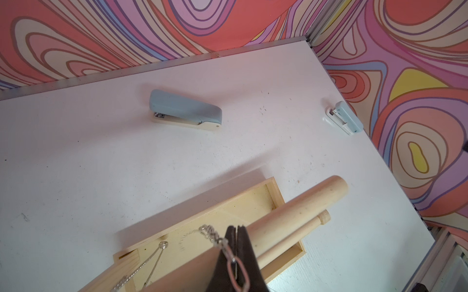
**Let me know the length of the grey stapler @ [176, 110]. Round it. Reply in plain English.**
Tip to tip, the grey stapler @ [176, 110] measures about 6 inches.

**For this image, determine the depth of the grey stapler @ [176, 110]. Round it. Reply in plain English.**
The grey stapler @ [176, 110] appears at a camera distance of 13 inches.

